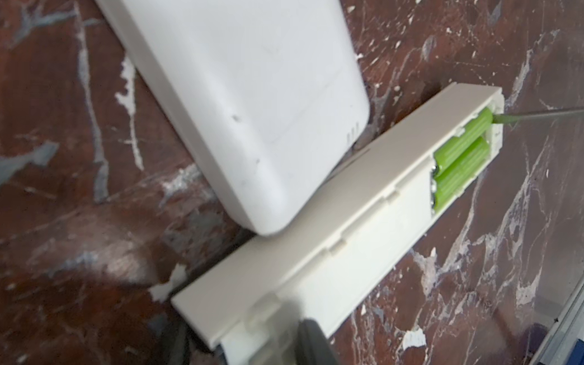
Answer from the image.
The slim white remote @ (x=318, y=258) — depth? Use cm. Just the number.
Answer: 10.2
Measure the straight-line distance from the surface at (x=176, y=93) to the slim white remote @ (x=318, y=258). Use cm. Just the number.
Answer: 5.4
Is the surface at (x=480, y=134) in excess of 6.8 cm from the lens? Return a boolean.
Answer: True
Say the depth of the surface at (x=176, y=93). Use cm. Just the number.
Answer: 7.4
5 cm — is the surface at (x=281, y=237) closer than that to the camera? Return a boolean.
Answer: False
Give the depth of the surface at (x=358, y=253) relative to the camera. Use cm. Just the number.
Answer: 11.3
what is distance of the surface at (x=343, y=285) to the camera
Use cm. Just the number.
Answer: 11.1
